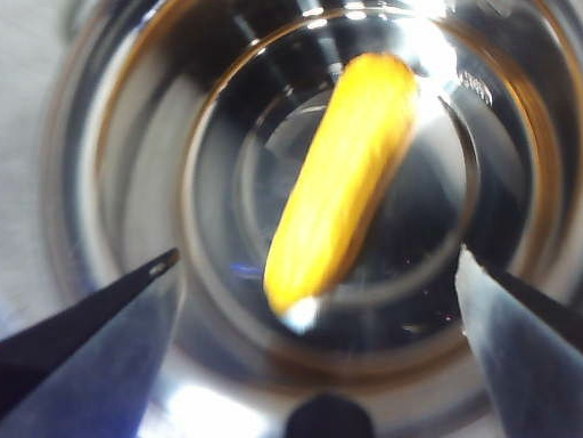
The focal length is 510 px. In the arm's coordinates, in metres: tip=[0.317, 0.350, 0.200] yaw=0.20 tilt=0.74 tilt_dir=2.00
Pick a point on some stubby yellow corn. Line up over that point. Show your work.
Stubby yellow corn: at (359, 147)
Spot straight below the gripper: (380, 310)
Offset right in the image: about 0.000 m
Offset up in the image: about 0.065 m
Image right, in the arm's axes = (cos(yaw), sin(yaw)) = (cos(0.20), sin(0.20)) = (0.980, 0.199)
Image up, in the arm's axes = (-sin(yaw), cos(yaw)) = (-0.199, 0.980)
Move = offset right * image right + offset up * image up = 0.000 * (0.980, 0.199) + 0.065 * (-0.199, 0.980) = (-0.013, 0.064) m
Goal = tip + move = (0.317, 0.350) + (-0.013, 0.064) = (0.304, 0.414) m
Length of the move = sqrt((-0.013)^2 + 0.064^2) = 0.065 m
Already lined up (within 0.02 m)? 0.065 >= 0.02, so no
